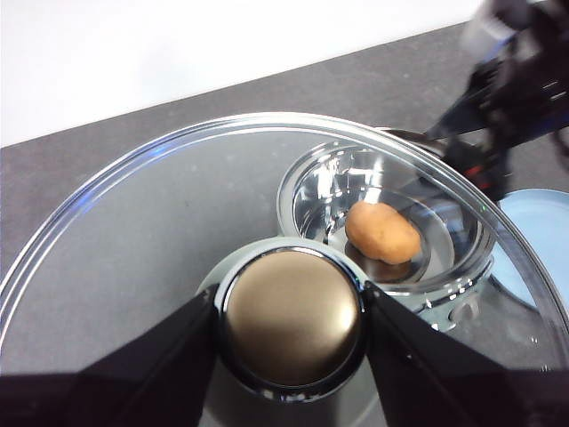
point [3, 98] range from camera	705 mm
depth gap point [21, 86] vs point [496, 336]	223 mm
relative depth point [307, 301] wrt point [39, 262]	-49 mm
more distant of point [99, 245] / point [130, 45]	Point [130, 45]
